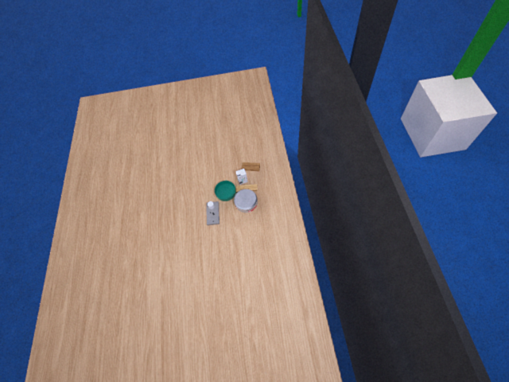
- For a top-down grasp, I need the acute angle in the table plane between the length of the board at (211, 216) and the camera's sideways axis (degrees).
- ~85 degrees.
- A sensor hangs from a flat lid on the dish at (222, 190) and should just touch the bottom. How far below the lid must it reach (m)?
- ~0.021 m.
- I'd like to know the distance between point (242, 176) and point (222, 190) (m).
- ~0.100 m.
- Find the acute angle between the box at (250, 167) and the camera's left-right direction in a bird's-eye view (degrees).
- ~7 degrees.
